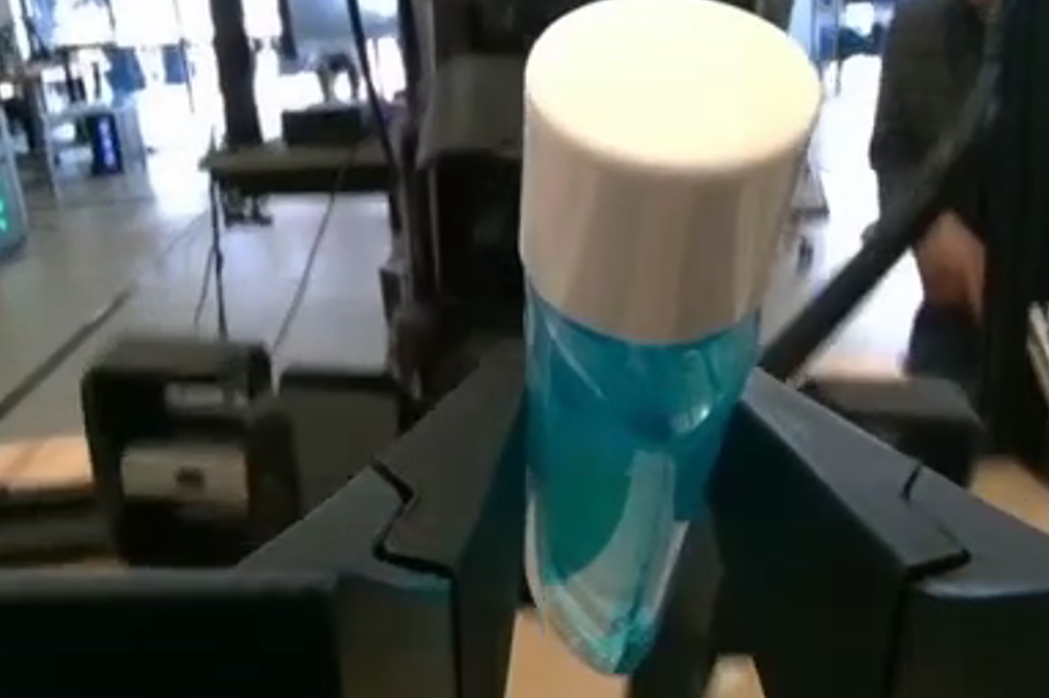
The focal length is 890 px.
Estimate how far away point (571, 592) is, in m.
0.105
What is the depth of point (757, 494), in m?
0.086
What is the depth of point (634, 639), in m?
0.112
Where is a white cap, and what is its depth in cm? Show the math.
Position in the image: (672, 86)
Opposite edges: (523, 163), (797, 173)
Span in the image = √((797 - 523)² + (173 - 163)²) = 274 px
True span ≈ 2.0 cm
Depth = focal length · true span / span in the image = 890 · 2.0 / 274 = 6.5 cm
